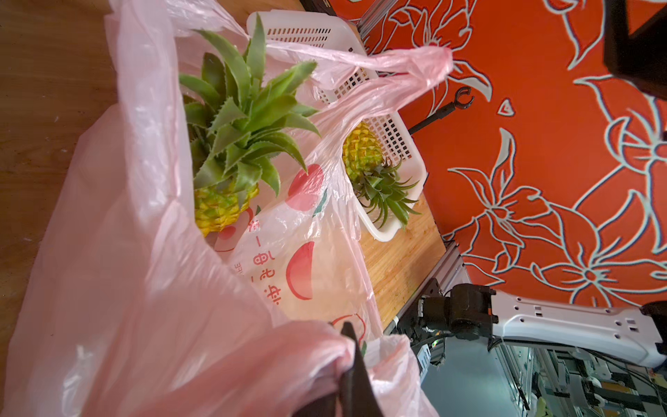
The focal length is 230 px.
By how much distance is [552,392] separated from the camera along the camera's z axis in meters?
1.004

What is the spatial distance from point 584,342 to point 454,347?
290mm

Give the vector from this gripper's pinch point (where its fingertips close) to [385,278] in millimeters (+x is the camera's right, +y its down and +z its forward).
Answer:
(99, 98, 387)

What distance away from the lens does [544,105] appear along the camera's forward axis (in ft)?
1.823

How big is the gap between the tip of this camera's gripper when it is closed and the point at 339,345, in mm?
18

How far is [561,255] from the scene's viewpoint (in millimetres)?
600

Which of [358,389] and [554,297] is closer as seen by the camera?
[358,389]

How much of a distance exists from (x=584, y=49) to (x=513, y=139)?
0.656ft

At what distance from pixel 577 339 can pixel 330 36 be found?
0.621 meters

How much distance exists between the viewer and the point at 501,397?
0.671 metres

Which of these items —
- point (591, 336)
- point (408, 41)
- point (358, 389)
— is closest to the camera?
point (358, 389)

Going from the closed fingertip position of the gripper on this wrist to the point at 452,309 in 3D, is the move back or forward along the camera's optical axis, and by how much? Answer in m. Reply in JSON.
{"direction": "forward", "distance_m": 0.363}

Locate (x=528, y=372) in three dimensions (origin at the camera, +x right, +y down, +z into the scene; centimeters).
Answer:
(71.0, 59.6, 86.7)

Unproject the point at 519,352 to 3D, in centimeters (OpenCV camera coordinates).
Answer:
(66.2, 51.6, 85.1)

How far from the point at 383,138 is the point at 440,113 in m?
0.181

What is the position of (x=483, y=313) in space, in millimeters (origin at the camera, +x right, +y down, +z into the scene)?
(263, 188, 421)

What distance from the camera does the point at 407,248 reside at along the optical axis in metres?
0.567

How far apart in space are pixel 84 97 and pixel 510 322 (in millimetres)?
644

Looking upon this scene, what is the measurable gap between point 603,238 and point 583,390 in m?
0.901

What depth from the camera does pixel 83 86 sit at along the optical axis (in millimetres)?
249

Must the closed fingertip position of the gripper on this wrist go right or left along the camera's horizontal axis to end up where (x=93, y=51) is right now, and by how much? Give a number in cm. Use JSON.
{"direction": "left", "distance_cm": 27.5}

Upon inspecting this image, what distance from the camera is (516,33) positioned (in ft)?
1.834

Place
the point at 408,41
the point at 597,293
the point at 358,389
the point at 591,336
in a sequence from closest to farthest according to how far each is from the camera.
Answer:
the point at 358,389 < the point at 591,336 < the point at 597,293 < the point at 408,41

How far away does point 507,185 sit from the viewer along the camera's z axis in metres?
0.640

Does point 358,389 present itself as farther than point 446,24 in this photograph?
No

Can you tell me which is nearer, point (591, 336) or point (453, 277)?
point (591, 336)

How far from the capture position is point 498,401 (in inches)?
25.70
